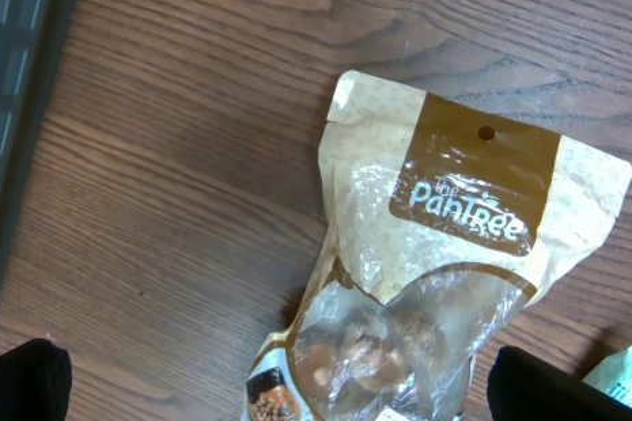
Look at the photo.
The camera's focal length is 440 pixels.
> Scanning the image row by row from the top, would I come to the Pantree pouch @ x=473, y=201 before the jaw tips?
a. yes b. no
a
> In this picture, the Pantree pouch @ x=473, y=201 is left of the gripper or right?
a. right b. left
a
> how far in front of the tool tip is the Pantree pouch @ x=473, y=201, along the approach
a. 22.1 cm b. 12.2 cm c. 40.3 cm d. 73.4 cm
b
